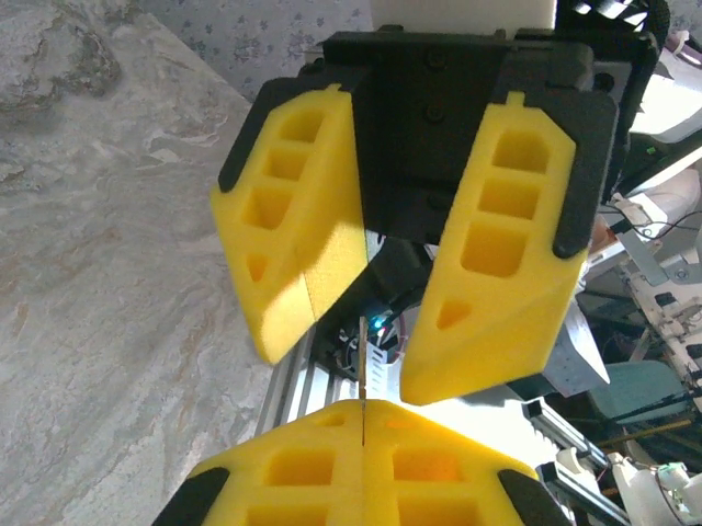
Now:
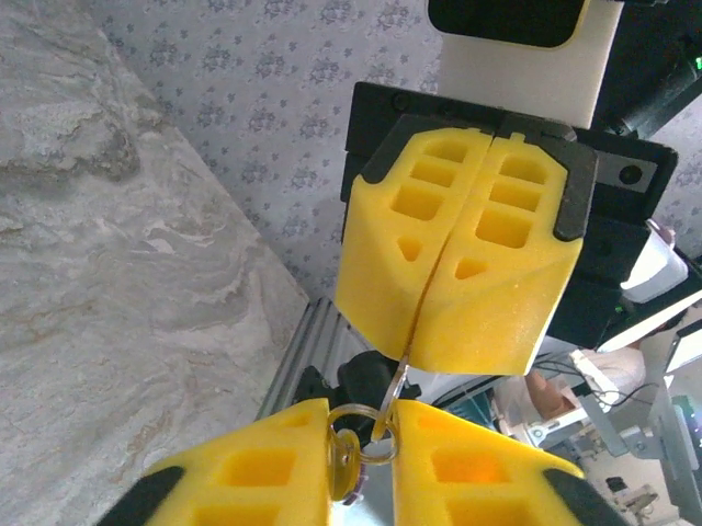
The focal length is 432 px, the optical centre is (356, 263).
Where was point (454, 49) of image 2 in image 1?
out of view
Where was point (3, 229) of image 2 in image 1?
[6, 176]
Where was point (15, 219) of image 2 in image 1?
[13, 163]
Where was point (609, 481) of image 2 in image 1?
[657, 297]
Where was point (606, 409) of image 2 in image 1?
[647, 242]
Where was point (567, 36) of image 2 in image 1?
moved
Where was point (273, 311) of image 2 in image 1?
hidden
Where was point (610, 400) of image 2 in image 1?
[652, 232]
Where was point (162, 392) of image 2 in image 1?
[200, 298]
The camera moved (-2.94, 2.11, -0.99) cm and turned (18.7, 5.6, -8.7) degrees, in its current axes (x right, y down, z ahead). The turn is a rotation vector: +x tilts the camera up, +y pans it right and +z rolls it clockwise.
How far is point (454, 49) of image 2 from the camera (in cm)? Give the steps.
Match in image 1: out of view, so can't triangulate
Estimated depth: about 13.2 cm
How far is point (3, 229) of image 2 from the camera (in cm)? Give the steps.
Match in image 1: (6, 176)
Lens distortion: small
Without the rotation = (6, 176) rotated by (-18.7, -5.6, 8.7) degrees = (-49, 258)
Parallax in x = -49 - 3 = -52 px
Pixels from centre = -49 - 356 = -405 px
Depth = (focal length * move right - pixels from centre * move ahead) / parallax = (432 * (-2.94) - (-405) * (-0.99)) / (-52) = (-1270.08 - 400.95) / (-52) = -1671.03 / (-52) = 32.1 cm
